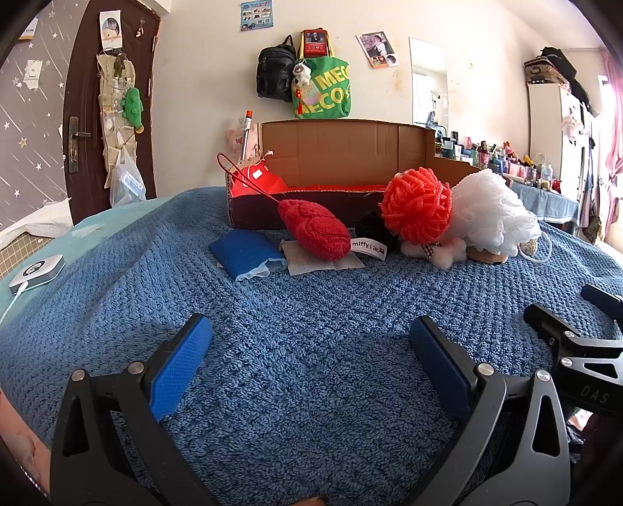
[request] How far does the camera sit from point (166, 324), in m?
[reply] 0.109 metres
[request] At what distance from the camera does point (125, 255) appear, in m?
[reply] 0.189 metres
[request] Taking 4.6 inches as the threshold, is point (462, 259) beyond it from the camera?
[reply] Yes
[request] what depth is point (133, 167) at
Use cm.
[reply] 91.7 centimetres
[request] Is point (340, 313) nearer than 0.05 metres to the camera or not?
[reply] No
